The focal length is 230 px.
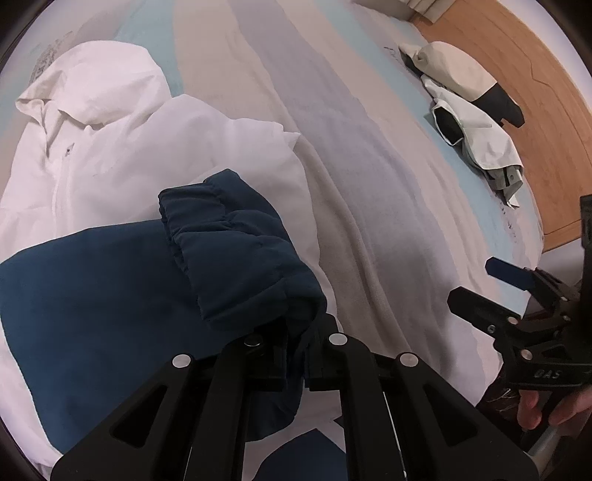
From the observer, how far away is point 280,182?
0.642 ft

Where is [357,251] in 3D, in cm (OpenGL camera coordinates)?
(6.6, -0.9, -23.7)

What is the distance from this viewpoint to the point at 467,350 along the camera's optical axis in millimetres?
264

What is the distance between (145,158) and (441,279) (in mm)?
382

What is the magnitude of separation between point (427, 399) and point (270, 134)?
0.23 m

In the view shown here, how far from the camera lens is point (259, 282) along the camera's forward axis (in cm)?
8.0

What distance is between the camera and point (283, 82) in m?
0.29

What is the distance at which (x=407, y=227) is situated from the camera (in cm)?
27.3

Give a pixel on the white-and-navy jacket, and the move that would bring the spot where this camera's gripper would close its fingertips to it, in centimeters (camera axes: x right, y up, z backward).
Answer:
(122,155), offset (-17.1, 12.1, -3.1)

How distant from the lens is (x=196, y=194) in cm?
10.9

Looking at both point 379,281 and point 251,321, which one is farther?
point 379,281

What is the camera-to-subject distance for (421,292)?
0.826ft

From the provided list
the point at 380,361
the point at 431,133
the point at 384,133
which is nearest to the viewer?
the point at 380,361

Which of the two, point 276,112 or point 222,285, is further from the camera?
point 276,112

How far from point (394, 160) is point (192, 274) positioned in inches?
12.94

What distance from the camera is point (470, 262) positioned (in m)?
0.30

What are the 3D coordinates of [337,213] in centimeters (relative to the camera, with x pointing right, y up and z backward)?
(4.5, 3.3, -24.5)

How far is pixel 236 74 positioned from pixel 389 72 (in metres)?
0.43
